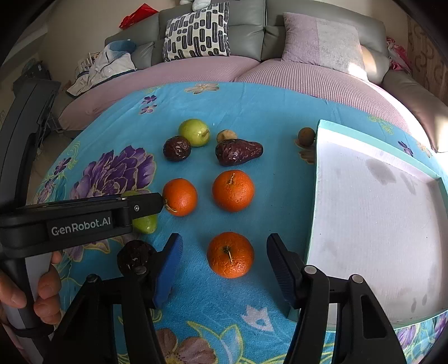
### Camera distance of the orange at column 230, row 254?
Around 11.3 cm

### How far into the scene is pixel column 313, row 72, counting from the camera?
Around 41.2 cm

### Check: pixel column 194, row 234 nearer than 6.7 cm to camera?
Nope

### Okay, pixel column 90, row 253 versus pixel column 211, row 47: which one's closer to the camera?
Pixel column 90, row 253

### Depth to pixel column 168, row 278, please.
Around 8.2 cm

### Tell me the distance from the camera to pixel column 231, row 190.
Around 14.5 cm

### From this vantage point, how far off is pixel column 198, row 190?
Around 17.9 cm

### Using depth, how far is pixel column 90, row 253 from the orange at column 230, row 254?
Around 15.7 cm

